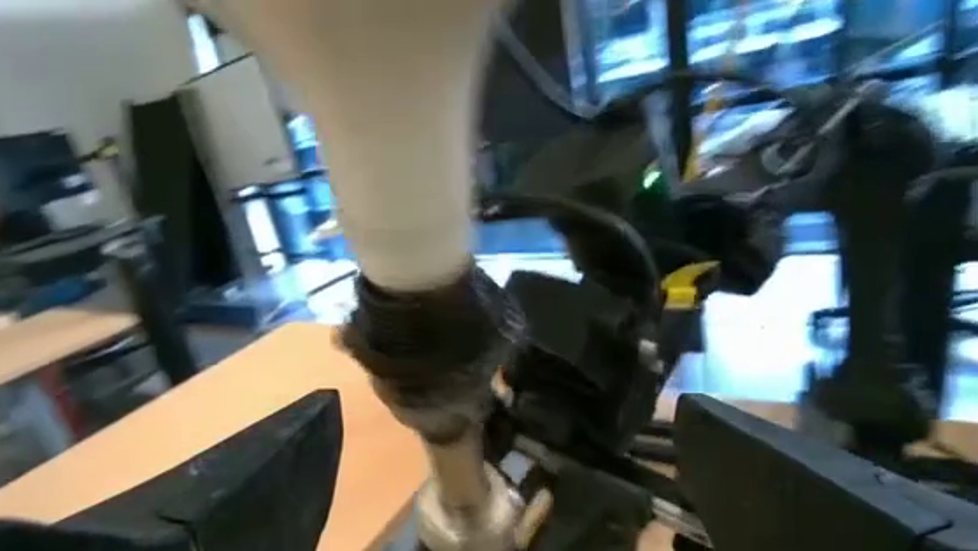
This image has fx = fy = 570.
Q: Distance, please: fingertips to the black socket at (425, 334). Use millimetres.
A: 45 mm.
